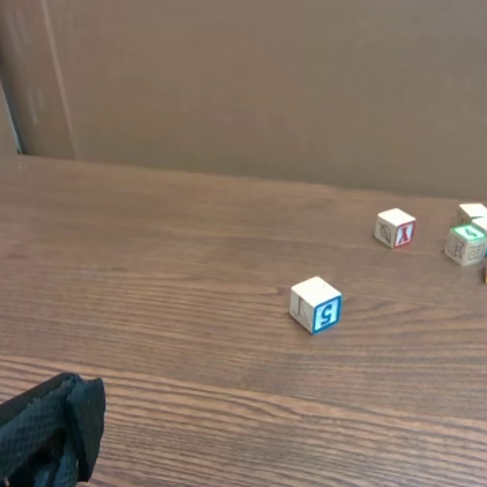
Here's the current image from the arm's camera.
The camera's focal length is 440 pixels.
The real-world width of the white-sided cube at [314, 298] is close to 5 cm.
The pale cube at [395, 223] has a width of 4 cm.
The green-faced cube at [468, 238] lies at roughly 44 cm from the camera.
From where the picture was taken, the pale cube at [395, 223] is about 47 cm away.
